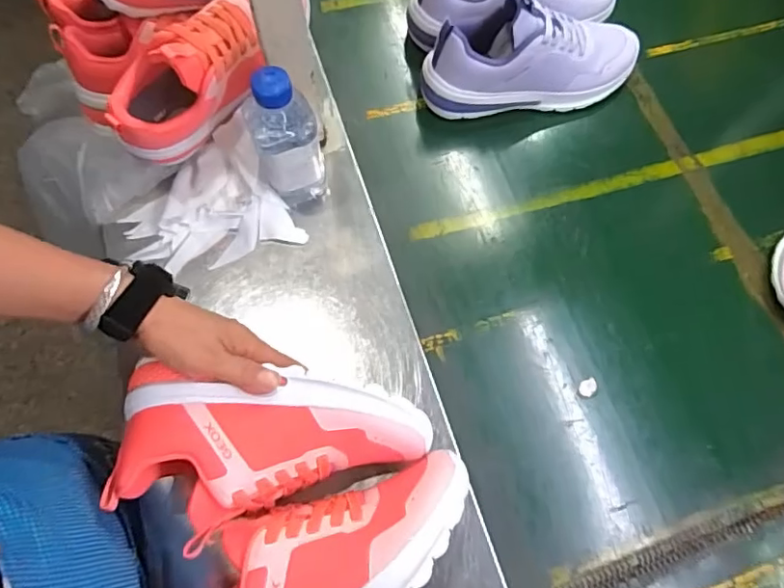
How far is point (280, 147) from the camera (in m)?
0.481
